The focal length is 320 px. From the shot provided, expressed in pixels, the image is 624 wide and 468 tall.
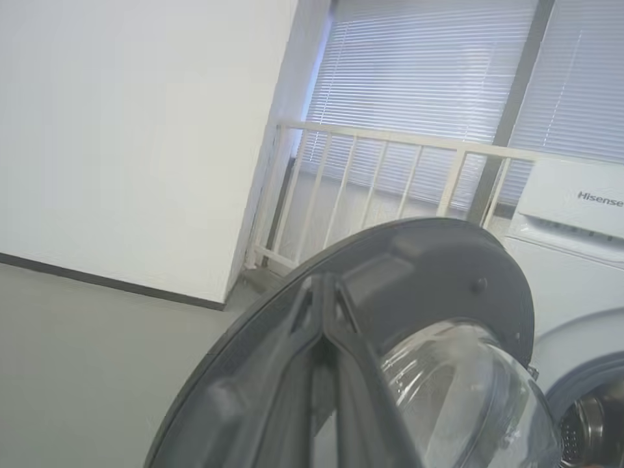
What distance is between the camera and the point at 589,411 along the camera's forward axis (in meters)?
0.423

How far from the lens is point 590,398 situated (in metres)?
0.420

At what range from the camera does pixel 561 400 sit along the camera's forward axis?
42.1 cm

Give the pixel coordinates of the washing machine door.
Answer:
(436,280)

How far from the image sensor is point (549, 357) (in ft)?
1.409

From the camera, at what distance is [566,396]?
417 millimetres
